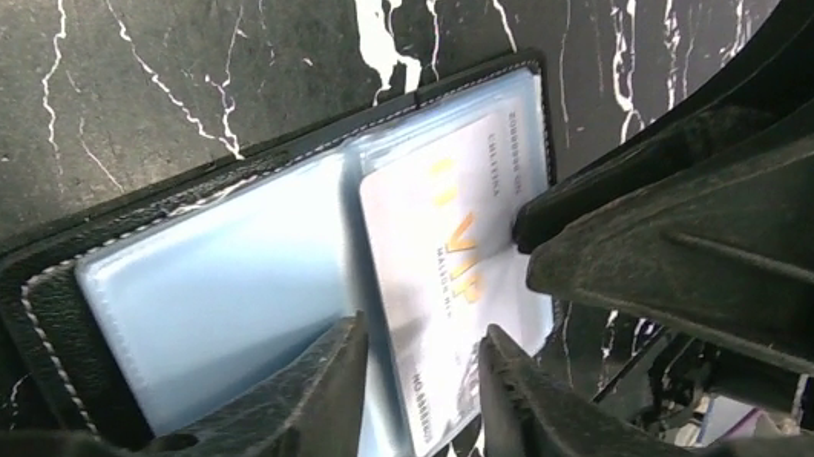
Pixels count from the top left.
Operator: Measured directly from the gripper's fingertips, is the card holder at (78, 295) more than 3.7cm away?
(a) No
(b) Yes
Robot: b
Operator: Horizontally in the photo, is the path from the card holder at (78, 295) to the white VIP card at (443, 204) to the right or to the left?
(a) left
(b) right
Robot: b
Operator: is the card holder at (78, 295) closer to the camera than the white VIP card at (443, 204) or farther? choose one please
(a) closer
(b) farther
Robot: a
